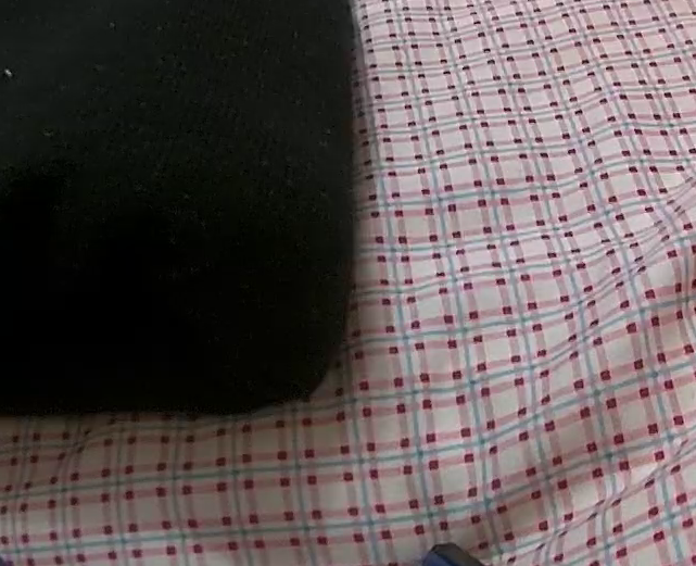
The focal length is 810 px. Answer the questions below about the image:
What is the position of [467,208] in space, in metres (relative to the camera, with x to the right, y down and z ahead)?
(0.028, -0.017, 0.185)

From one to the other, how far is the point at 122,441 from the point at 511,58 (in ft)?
0.478

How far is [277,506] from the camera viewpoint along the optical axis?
152 millimetres

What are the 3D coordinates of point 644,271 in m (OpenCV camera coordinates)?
(0.062, -0.004, 0.161)

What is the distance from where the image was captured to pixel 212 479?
0.512 ft

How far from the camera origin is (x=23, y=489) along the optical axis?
16.1 cm

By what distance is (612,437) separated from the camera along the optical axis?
5.93 inches

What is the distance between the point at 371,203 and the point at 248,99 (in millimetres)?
44

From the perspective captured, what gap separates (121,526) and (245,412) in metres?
0.035

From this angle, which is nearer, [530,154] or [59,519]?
[59,519]

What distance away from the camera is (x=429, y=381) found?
161mm

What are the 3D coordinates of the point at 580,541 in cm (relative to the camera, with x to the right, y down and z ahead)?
(4.5, 4.7, 14.1)

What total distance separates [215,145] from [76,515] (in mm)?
81

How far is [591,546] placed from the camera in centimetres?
13.9

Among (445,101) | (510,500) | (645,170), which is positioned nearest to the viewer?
(510,500)

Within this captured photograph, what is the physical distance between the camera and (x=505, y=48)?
221mm

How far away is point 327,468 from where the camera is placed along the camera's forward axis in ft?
0.507

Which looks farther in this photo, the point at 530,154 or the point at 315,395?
the point at 530,154

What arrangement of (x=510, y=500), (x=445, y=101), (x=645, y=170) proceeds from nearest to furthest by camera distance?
(x=510, y=500) < (x=645, y=170) < (x=445, y=101)

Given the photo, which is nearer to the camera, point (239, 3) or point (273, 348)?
point (273, 348)

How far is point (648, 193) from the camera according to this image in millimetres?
173

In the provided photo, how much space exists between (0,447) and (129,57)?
0.090m

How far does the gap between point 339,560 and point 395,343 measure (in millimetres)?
46
